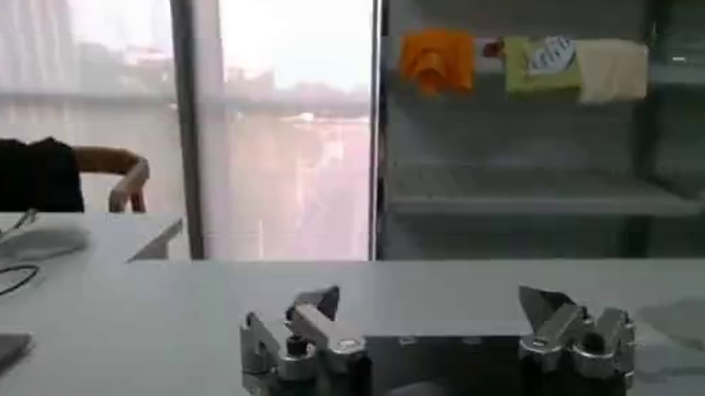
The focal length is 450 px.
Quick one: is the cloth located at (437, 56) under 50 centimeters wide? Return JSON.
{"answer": true}
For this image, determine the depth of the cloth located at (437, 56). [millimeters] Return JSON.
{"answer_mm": 1082}
